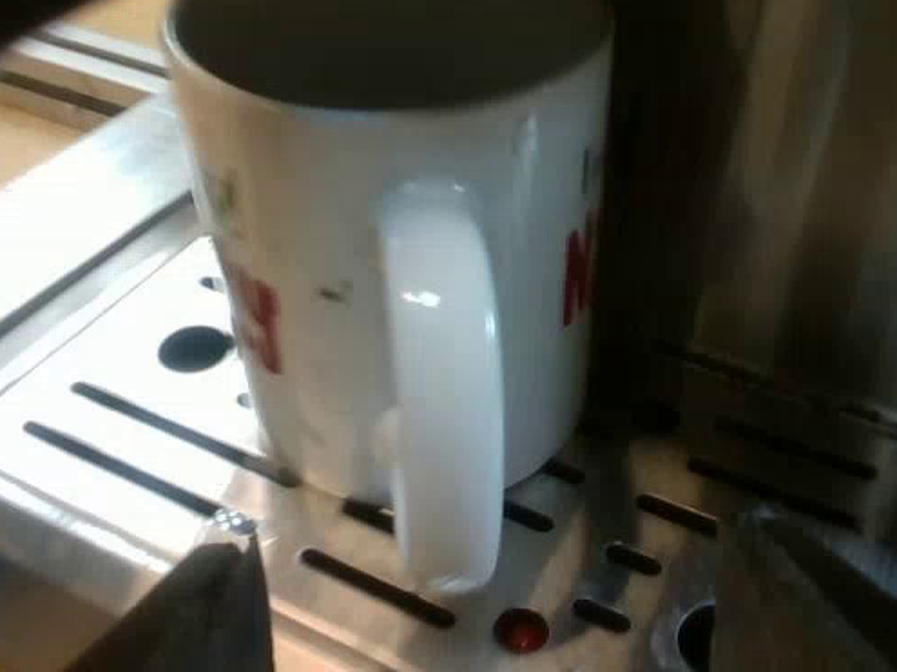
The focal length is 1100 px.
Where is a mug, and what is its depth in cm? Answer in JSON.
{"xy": [390, 212], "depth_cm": 18.0}
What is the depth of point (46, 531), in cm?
23.7
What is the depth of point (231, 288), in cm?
21.8
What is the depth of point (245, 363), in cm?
23.6
